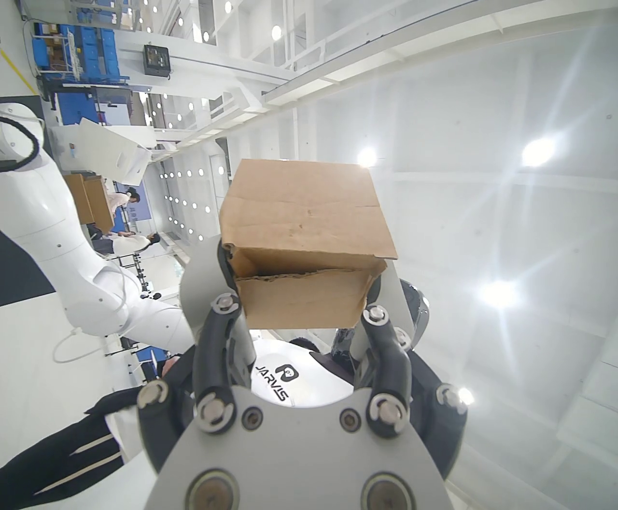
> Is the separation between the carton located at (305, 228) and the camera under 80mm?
no
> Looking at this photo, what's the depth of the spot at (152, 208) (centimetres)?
About 783.6cm from the camera.
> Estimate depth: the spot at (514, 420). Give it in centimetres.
Maybe 434.9cm.
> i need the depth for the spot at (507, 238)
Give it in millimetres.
Maybe 4041mm.
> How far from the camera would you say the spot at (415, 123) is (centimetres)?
Maybe 476.1cm.
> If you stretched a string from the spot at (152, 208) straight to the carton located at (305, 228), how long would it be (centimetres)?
Estimated: 944.8cm.
